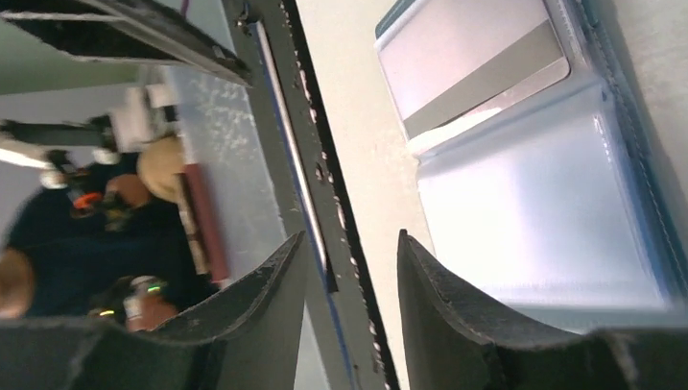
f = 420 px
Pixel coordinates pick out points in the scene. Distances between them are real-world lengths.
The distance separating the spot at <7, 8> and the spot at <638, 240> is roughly 7.9 in.
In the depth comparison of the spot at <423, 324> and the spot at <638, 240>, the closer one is the spot at <423, 324>.
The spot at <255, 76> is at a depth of 14.5 in.
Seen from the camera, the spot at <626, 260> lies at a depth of 5.0 in.
